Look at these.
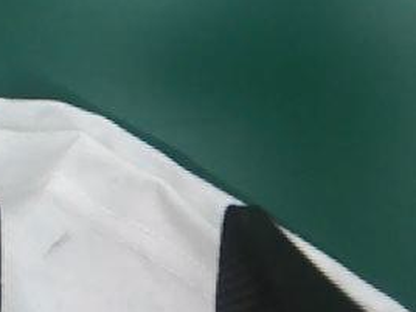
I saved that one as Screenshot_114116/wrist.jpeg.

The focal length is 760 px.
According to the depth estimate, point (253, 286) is 103 mm from the camera.
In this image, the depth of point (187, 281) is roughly 210 mm.
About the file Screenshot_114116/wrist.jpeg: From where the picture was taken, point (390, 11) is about 183 mm away.
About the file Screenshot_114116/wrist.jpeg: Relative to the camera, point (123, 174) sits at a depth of 202 mm.
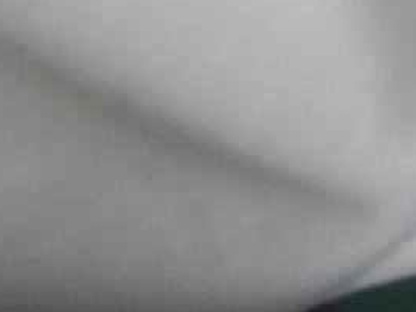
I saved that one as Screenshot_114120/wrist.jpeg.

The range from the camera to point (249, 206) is 87 mm.
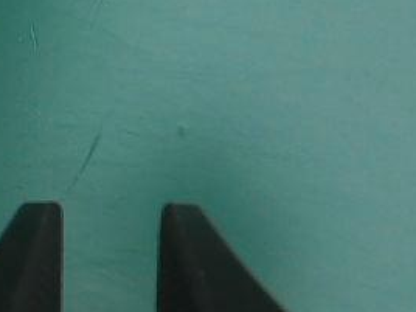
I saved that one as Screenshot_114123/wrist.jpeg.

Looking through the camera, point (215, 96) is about 326 mm away.
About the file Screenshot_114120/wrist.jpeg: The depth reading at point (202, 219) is 86 mm.
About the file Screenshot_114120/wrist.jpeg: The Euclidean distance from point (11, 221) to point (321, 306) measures 37 mm.
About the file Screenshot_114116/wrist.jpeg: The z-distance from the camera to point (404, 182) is 195 mm.
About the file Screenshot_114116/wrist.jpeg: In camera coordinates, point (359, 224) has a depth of 199 mm.
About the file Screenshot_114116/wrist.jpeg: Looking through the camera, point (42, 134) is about 201 mm away.
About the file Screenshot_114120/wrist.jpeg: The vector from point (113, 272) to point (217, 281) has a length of 11 mm.
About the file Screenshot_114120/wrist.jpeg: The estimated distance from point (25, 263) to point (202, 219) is 20 mm.
